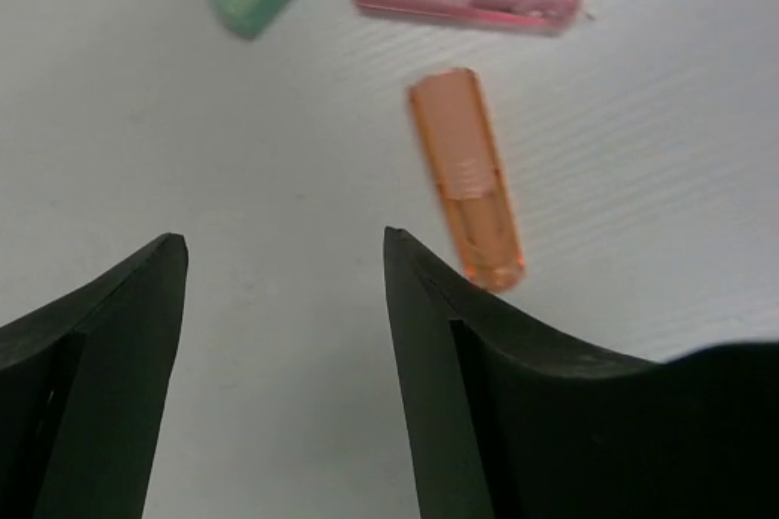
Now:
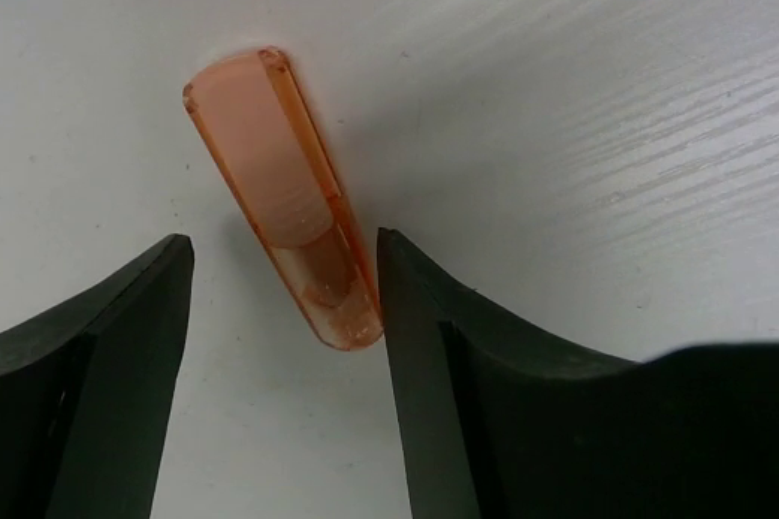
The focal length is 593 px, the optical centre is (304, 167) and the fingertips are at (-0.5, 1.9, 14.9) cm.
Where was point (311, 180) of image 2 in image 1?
[484, 157]
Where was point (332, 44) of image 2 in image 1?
[509, 74]
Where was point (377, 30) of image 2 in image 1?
[540, 68]
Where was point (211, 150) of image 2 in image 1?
[425, 125]
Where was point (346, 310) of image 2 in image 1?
[493, 255]
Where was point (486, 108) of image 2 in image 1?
[605, 123]
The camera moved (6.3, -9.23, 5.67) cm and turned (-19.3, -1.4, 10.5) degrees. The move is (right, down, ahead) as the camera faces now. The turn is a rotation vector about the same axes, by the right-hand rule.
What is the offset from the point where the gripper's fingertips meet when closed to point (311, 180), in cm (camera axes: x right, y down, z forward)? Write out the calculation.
Same point in image 1: (484, 157)
Lens distortion: small
Without the rotation = (484, 157) rotated by (19.3, 1.4, -10.5) degrees = (490, -90)
Shift in y = -90 - 180 = -270 px
Pixels from centre = -90 - 167 = -257 px
Depth = (focal length × move down - pixels from centre × move ahead) / shift = (593 × (-9.23) - (-257) × 5.67) / (-270) = (-5473.39 - (-1457.19)) / (-270) = -4016.2 / (-270) = 14.9 cm
Right of the camera = (x - centre x) × depth / focal length = (311 - 304) × 14.9 / 593 = 0.2 cm
Down from the camera = (y - centre y) × depth / focal length = (180 - 167) × 14.9 / 593 = 0.3 cm
From the fingertips = (right, down, depth) - fingertips = (0.2, 0.3, 14.9) - (-0.5, 1.9, 14.9) = (0.7, -1.6, 0.0) cm
Between the fingers? maybe
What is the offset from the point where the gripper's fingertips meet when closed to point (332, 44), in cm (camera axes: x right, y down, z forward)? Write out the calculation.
Same point in image 1: (509, 74)
Lens distortion: small
Without the rotation = (509, 74) rotated by (19.3, 1.4, -10.5) degrees = (511, -197)
Shift in y = -197 - 44 = -241 px
Pixels from centre = -197 - 167 = -364 px
Depth = (focal length × move down - pixels from centre × move ahead) / shift = (593 × (-9.23) - (-364) × 5.67) / (-241) = (-5473.39 - (-2063.88)) / (-241) = -3409.51 / (-241) = 14.1 cm
Right of the camera = (x - centre x) × depth / focal length = (332 - 304) × 14.1 / 593 = 0.7 cm
Down from the camera = (y - centre y) × depth / focal length = (44 - 167) × 14.1 / 593 = -2.9 cm
From the fingertips = (right, down, depth) - fingertips = (0.7, -2.9, 14.1) - (-0.5, 1.9, 14.9) = (1.2, -4.8, -0.8) cm
Between the fingers? no
